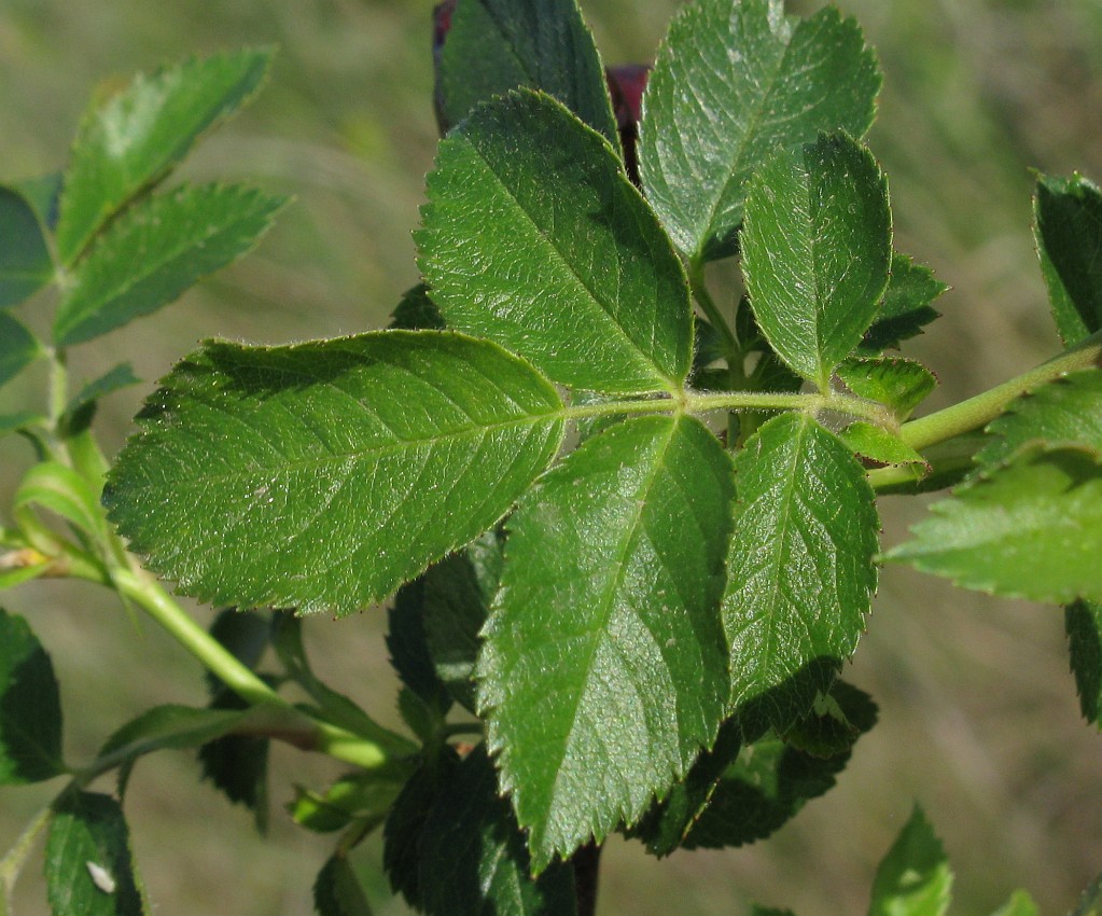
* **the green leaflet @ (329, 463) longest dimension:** 2.9 centimetres
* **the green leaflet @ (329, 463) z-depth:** 9.8 centimetres
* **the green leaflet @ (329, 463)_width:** 1.7 centimetres
